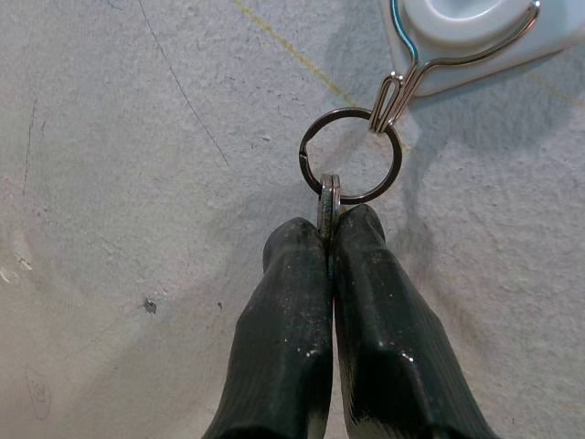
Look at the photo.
what's the real distance the surface at (154, 58) to the surface at (100, 188)
Use a full sentence. Answer: From the surface at (154, 58) to the surface at (100, 188) it is 6.6cm.
In this picture, how far from the camera is the wall hook seen at (402, 78)? Use a full sentence. Answer: The range from the camera to the wall hook seen at (402, 78) is 9.7cm.
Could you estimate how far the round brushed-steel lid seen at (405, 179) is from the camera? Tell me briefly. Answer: This photo doesn't show any round brushed-steel lid.
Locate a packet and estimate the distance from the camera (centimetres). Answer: This photo doesn't show any packet.
Estimate the true distance between the surface at (34, 112) and the surface at (412, 307). Use a full sentence. Answer: As the crow flies, the surface at (34, 112) to the surface at (412, 307) is 19.7cm.
